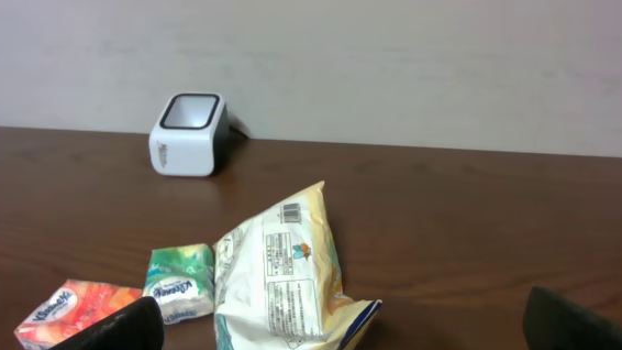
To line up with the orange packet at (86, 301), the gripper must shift left.
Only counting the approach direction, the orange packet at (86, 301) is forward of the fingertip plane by 14cm.
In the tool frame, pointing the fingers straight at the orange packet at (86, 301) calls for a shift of 19cm to the left and 12cm down.
